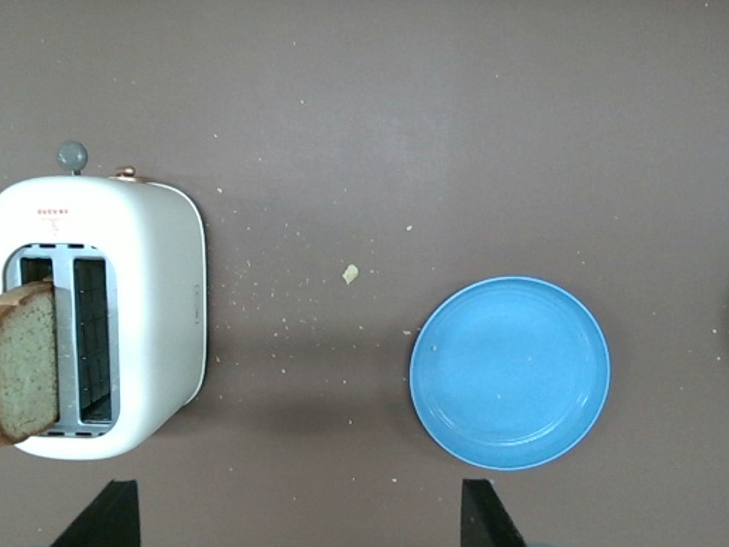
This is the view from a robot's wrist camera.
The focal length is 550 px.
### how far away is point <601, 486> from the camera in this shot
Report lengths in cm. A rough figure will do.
It's roughly 58 centimetres from the lens.

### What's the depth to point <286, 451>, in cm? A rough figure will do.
Its depth is about 58 centimetres.

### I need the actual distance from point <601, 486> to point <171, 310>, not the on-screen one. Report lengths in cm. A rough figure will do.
Somewhere around 47 centimetres.

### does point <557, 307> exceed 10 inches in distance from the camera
Yes.

